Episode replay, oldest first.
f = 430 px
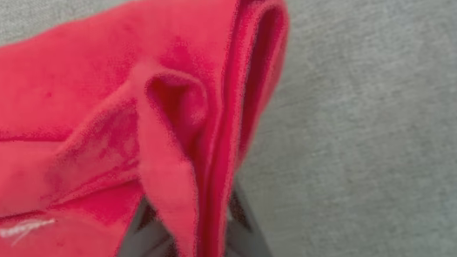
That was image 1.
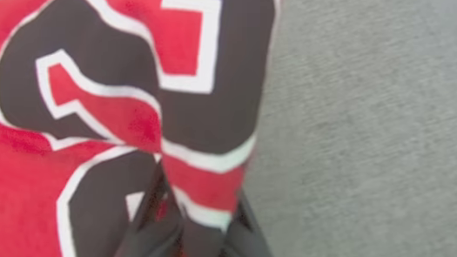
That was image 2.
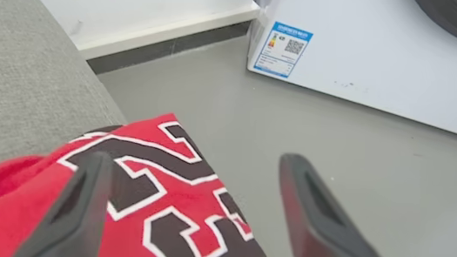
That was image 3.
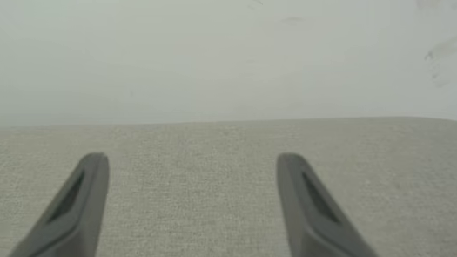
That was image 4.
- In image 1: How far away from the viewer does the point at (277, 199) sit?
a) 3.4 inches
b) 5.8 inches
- b
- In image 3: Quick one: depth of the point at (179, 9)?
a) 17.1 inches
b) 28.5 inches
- b
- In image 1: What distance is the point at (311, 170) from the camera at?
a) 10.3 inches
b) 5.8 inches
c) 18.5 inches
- b
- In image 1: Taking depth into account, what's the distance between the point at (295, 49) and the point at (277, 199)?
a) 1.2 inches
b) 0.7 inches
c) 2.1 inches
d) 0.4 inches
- c
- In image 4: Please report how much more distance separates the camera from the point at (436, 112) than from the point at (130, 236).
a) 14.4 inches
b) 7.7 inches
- a
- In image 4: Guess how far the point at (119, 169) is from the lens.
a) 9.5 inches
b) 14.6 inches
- b
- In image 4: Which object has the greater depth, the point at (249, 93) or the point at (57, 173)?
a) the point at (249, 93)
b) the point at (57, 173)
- a
